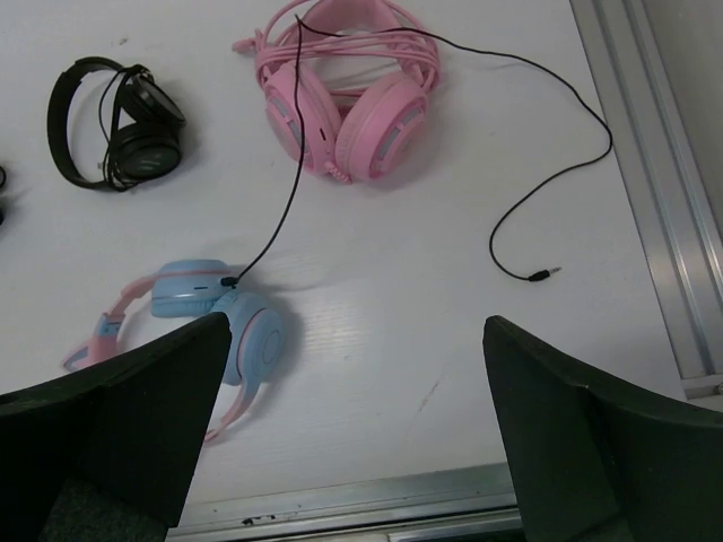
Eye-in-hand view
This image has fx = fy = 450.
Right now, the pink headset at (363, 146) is 26.8 centimetres from the gripper tips.
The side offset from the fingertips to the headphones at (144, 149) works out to 22.9 centimetres left.
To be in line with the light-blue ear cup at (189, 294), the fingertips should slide 16.0 centimetres left.
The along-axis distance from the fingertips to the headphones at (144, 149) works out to 29.9 centimetres.
